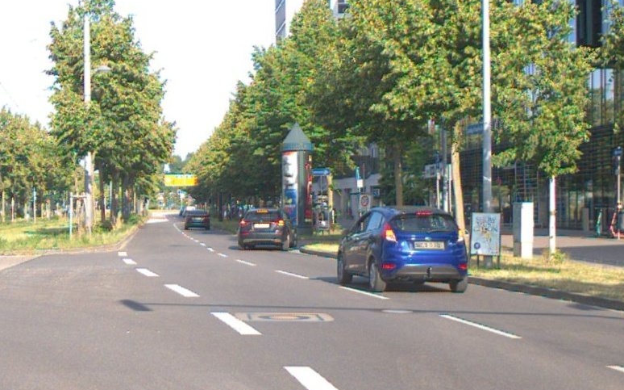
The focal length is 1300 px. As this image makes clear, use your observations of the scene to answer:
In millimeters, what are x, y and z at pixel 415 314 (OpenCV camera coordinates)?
(1429, 1586, 18408)

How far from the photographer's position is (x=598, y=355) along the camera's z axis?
13722mm

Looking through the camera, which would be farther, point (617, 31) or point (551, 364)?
point (617, 31)

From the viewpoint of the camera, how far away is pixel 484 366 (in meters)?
12.5

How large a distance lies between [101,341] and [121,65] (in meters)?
44.2

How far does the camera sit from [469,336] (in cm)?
1560

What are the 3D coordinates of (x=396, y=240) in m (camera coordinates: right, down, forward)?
(1.41, 0.73, 22.32)

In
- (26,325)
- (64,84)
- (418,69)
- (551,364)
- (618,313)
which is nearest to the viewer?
(551,364)

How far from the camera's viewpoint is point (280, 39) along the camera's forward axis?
78.7 meters

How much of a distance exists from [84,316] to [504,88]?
53.0ft

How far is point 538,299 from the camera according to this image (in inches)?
841

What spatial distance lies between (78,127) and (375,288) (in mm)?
26652

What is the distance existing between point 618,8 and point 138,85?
38133mm

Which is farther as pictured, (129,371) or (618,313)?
(618,313)

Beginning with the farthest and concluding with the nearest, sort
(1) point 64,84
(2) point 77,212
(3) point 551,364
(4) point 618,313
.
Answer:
1. (1) point 64,84
2. (2) point 77,212
3. (4) point 618,313
4. (3) point 551,364

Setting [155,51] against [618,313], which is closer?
[618,313]

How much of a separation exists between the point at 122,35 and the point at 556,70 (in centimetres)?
3078

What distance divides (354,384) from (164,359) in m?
2.36

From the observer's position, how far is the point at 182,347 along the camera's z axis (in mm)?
13701

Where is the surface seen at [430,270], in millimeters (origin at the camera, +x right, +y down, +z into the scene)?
(1968, 1216, 22133)

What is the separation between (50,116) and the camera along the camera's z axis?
48.7 meters

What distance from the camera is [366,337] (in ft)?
49.4

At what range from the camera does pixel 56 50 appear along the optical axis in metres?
57.4
